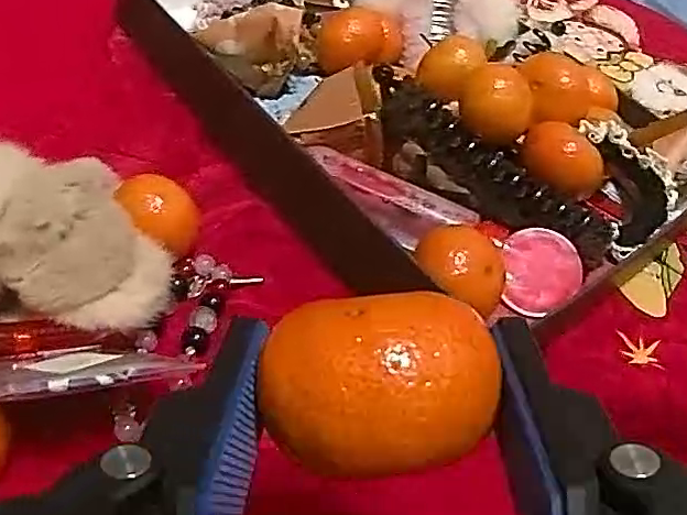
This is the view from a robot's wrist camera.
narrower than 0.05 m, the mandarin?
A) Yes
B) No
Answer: A
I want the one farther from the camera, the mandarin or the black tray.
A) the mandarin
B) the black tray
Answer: B
